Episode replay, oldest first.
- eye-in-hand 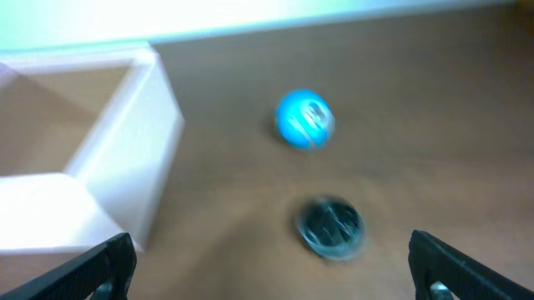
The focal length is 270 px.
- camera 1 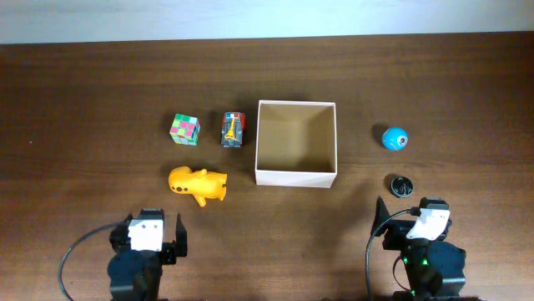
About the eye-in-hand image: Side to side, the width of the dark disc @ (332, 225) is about 5.4 centimeters.
